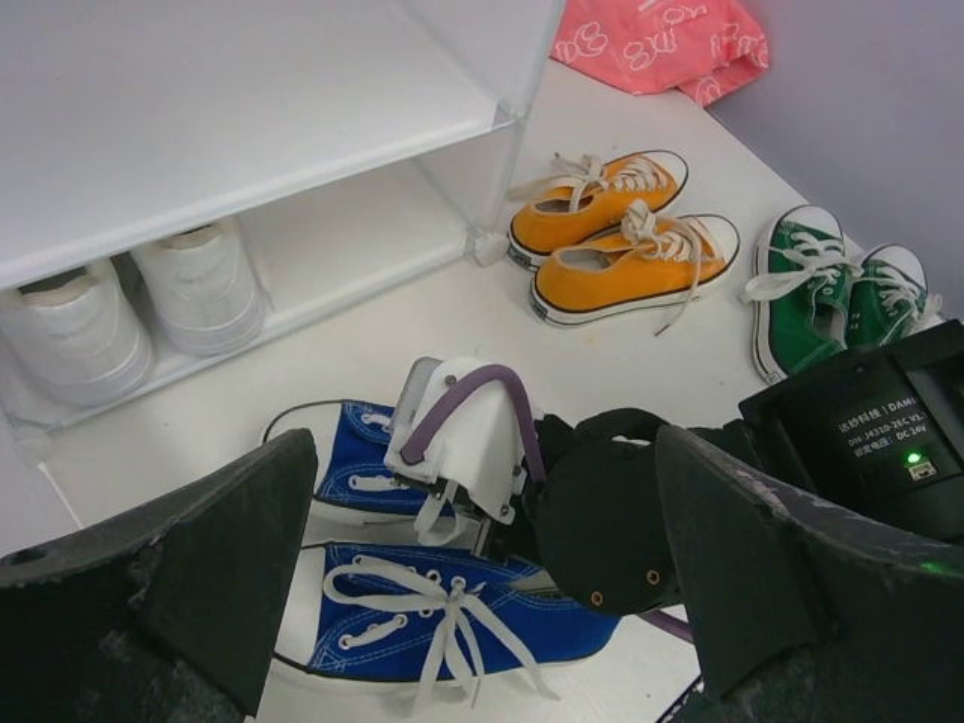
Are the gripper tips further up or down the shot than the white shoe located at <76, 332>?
Down
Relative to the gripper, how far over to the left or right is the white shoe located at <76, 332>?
Left: 24.8 centimeters
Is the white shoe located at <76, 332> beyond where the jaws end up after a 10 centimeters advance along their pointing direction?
Yes
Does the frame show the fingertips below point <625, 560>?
No
